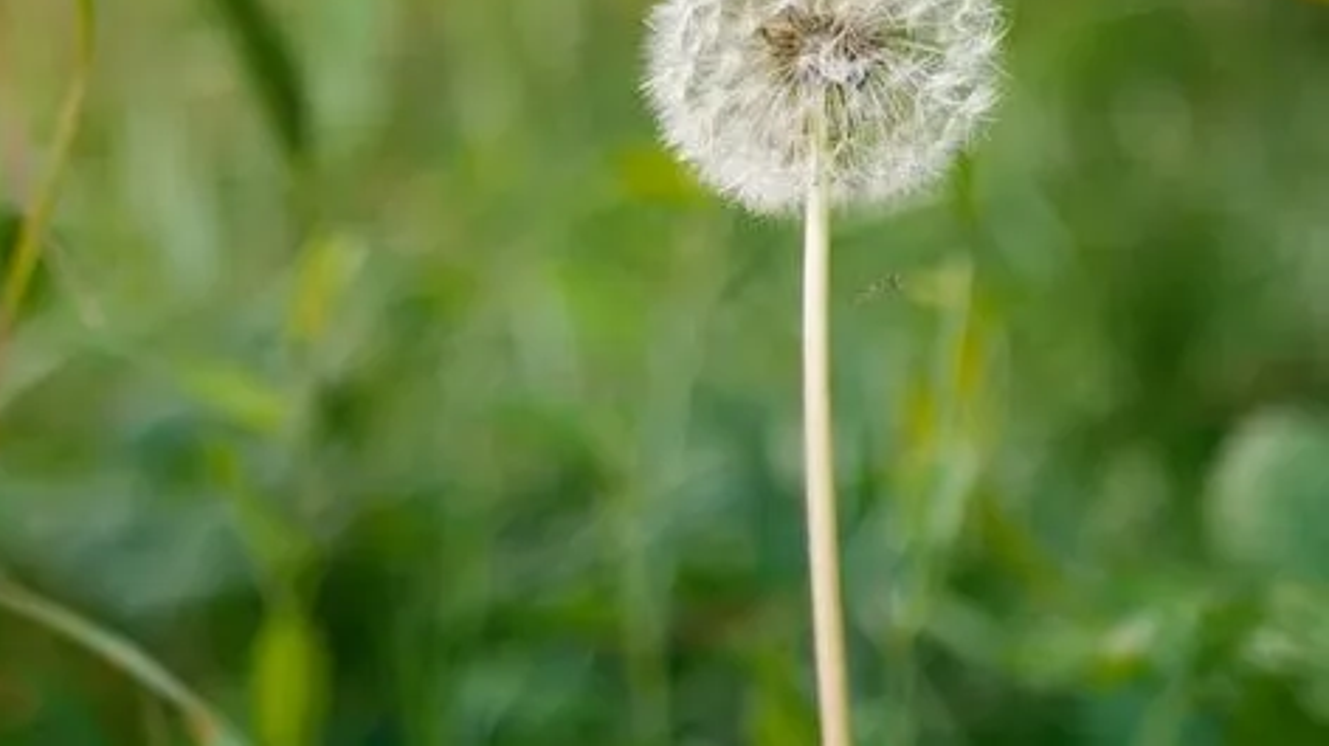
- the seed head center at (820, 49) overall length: 14 mm
